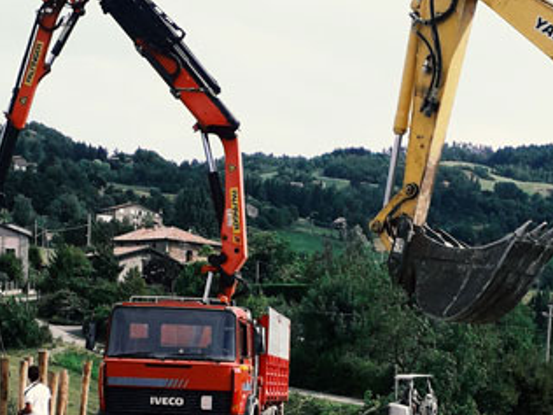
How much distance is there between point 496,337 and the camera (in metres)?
57.2

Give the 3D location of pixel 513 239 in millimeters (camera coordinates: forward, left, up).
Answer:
(12835, -2406, -319)

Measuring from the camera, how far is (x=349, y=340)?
6134cm

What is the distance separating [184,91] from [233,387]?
17.4ft

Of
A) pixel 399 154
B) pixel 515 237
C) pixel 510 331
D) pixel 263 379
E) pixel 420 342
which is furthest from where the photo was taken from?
pixel 510 331

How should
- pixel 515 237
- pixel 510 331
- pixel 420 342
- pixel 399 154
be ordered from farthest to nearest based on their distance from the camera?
pixel 510 331
pixel 420 342
pixel 399 154
pixel 515 237

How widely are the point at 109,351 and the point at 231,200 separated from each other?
389 centimetres

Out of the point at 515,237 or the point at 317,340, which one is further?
the point at 317,340

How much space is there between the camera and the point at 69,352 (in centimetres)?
5464

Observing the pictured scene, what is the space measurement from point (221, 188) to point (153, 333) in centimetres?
355

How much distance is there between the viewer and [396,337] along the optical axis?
186 feet

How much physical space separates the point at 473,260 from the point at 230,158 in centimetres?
773

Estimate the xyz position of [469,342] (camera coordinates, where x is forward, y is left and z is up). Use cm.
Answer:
(5237, -802, -559)

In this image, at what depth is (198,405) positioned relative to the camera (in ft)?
56.5

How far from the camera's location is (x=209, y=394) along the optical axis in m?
17.2

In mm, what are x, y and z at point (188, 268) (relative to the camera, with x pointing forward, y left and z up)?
(77728, 5404, -3751)

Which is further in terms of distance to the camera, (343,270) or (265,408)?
(343,270)

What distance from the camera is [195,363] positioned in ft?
56.8

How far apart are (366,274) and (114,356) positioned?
46.1 m

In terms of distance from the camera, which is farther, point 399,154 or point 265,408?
point 265,408

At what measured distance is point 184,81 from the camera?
20195 millimetres

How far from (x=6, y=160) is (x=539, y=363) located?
4416 centimetres

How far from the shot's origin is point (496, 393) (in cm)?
5610
